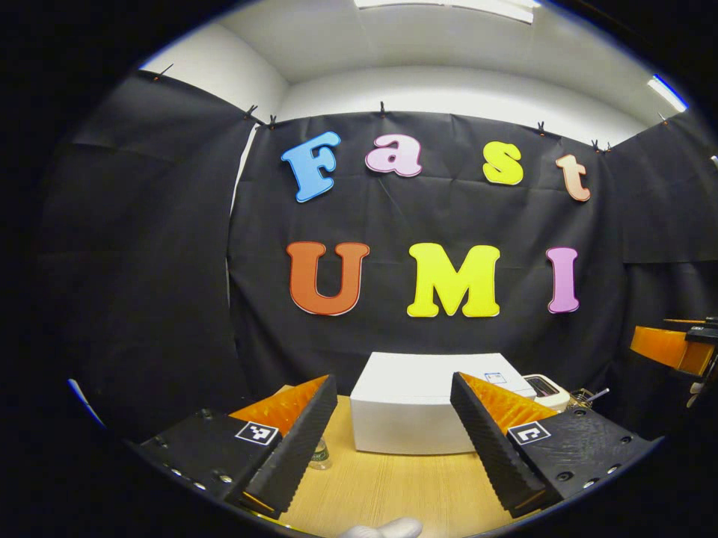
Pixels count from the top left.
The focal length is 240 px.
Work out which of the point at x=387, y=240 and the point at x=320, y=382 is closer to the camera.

The point at x=320, y=382

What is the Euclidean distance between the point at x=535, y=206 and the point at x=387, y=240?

Approximately 59.5 cm

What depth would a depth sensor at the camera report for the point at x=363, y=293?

Approximately 80.7 cm

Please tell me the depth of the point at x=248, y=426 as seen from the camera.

Approximately 6.9 cm

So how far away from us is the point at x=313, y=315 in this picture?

Approximately 82.4 cm

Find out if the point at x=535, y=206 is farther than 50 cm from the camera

Yes

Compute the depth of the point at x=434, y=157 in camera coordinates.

Approximately 79.0 cm

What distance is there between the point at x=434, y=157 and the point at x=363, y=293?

Approximately 63.7 cm

